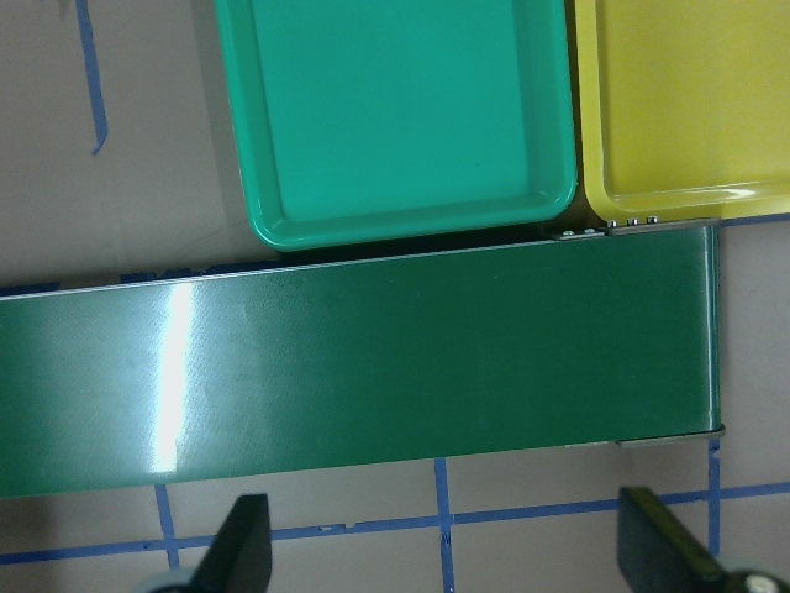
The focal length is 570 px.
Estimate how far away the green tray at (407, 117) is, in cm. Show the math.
Real size ≈ 25.1 cm
Edges: (235, 126), (570, 102)
Size in the image = sqrt((570 - 235)^2 + (126 - 102)^2) = 336 px
Depth = focal length * real size / size in the image = 570 * 25.1 / 336 = 42.6 cm
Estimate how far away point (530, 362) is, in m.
0.412
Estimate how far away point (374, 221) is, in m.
0.452
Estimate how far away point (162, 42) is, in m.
0.447
